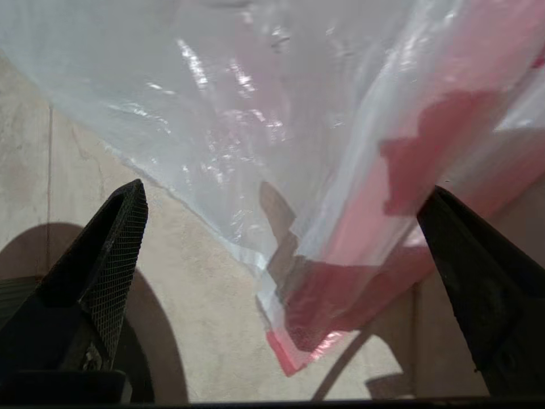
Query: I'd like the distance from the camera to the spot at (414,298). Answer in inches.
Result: Approx. 8.3in.
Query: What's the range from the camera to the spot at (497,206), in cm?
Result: Approx. 18.9cm.
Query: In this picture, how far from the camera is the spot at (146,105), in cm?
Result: Approx. 25.4cm.
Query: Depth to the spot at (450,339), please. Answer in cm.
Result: Approx. 20.5cm.
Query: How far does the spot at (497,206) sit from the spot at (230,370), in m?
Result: Approx. 0.195m.
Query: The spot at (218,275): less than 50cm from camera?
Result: Yes.
